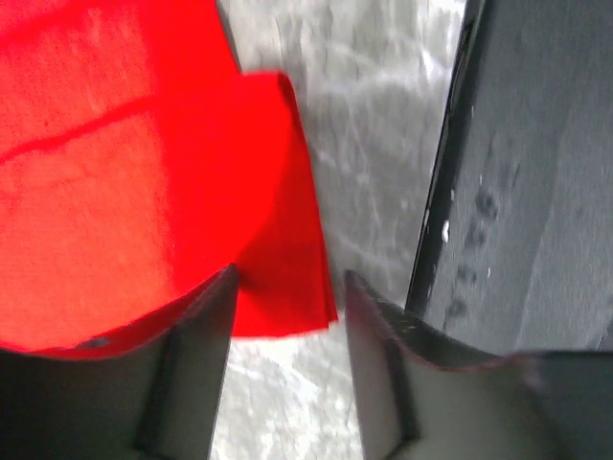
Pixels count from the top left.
I need to know which is nearer the camera, the surface at column 220, row 123 or the surface at column 507, row 36.
The surface at column 507, row 36, it seems.
Depth to the surface at column 358, row 38, please.
Close to 123 mm.
In this picture, how far from the camera is the surface at column 420, row 108?
126 mm or so.
How far from the surface at column 358, row 38 is the surface at column 420, row 108?
Just about 31 mm.
Would you say the surface at column 428, row 229 lies more than 200 mm from where the camera is? Write 1 for yes and 0 for no.
0
Not the pixel distance, the real one: how far is the surface at column 88, row 128 from the surface at column 507, row 36?
roughly 158 mm
At what distance from the camera does the surface at column 472, row 301 appear?
Depth: 143 mm.
